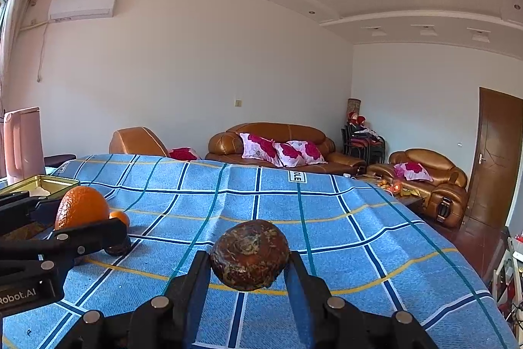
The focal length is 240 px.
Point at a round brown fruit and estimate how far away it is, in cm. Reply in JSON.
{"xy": [250, 255], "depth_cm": 10.6}
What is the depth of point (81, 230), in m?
0.11
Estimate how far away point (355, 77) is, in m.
3.81
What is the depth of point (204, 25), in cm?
233.2
